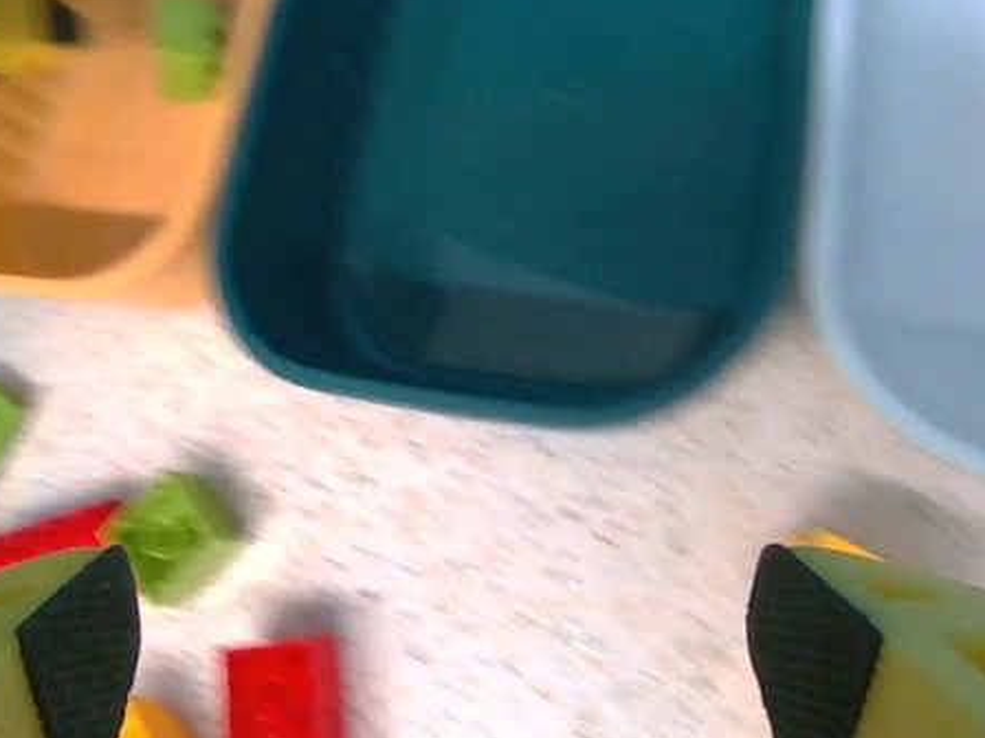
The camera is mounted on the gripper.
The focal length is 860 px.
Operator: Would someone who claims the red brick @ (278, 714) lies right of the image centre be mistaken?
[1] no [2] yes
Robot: 2
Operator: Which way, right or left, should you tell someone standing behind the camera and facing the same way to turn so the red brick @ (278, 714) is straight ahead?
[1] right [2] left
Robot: 2
